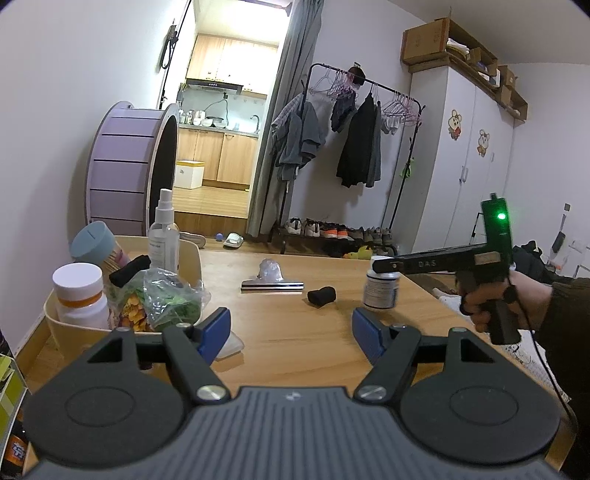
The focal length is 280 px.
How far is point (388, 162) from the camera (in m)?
2.325
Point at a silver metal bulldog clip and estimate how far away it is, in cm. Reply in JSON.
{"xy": [272, 283], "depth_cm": 40.9}
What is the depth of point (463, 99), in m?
1.774
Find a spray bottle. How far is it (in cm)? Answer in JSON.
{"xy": [163, 236], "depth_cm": 27.8}
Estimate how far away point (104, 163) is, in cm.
83.5
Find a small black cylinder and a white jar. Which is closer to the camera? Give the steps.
Small black cylinder: pixel (322, 295), depth ~ 39.4 cm
White jar: pixel (79, 295), depth ~ 14.8 cm
Depths: 14.8 < 39.4
Closer: white jar
